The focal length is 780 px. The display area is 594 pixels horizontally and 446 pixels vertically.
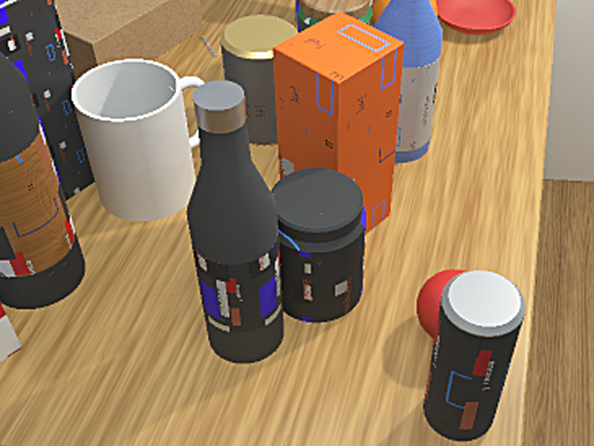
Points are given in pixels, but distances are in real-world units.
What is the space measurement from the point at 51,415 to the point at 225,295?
15.8 centimetres

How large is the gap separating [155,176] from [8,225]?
139 millimetres

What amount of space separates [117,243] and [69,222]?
0.233ft

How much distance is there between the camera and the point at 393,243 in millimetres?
694

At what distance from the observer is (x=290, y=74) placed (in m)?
0.586

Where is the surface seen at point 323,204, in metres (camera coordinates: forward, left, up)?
(0.574, -0.019, 0.014)

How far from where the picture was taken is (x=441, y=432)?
1.797 feet

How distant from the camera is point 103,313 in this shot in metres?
0.647

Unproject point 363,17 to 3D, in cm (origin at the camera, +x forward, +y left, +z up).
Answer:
(79.1, -6.8, 21.0)

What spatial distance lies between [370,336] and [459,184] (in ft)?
0.675

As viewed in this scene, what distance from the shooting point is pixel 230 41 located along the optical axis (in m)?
0.730

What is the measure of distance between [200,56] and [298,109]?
1.129 ft

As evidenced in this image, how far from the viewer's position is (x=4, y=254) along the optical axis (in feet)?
1.989

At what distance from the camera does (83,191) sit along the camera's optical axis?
752mm

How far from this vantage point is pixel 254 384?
593mm

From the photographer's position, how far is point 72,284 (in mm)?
660

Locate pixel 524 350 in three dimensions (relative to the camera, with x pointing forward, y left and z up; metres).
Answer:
(0.606, -0.182, -0.102)
